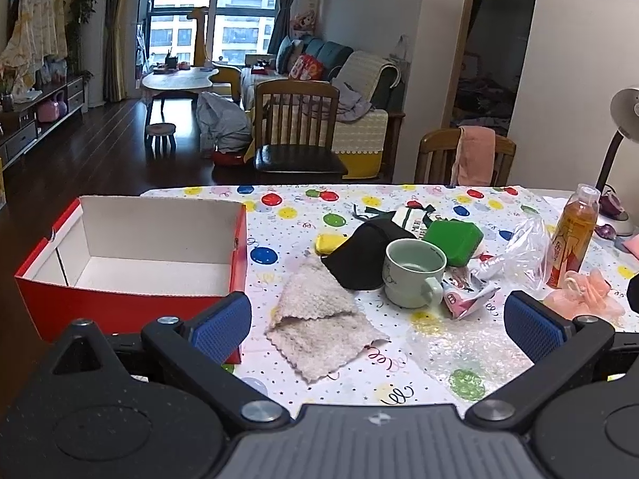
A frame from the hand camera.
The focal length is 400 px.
If I'm looking through this camera, how far away is the polka-dot cloth located at [287, 218]? Measure in inches. Answer in JSON.
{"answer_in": 28.5}
How wide is the green mug, for grasping purposes? Measure in inches. Answer in JSON.
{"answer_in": 3.1}
Please determine how far apart the black cloth located at [354, 264] and the green sponge located at [456, 238] are. Measure in inches. Answer in JSON.
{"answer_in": 6.3}
Which of the green mug or the green sponge is the shorter distance from the camera? Answer in JSON.
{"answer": "green mug"}
